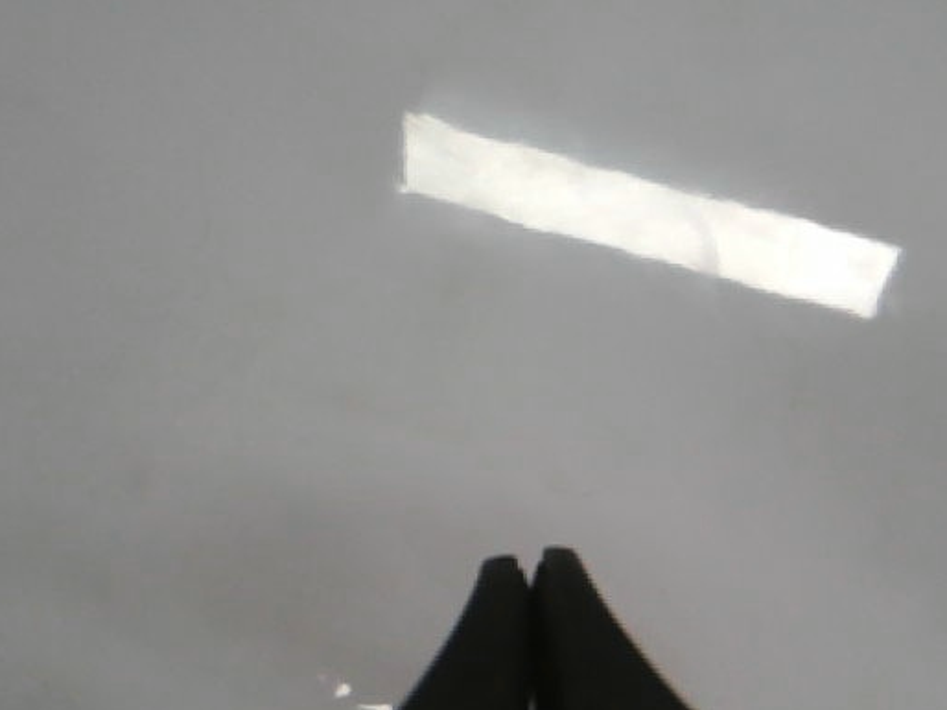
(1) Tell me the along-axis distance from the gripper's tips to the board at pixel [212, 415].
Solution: I'd say 3.4 inches.
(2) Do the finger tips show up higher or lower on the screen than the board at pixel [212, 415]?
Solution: In the photo, the finger tips appear lower than the board at pixel [212, 415].
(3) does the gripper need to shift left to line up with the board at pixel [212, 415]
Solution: yes
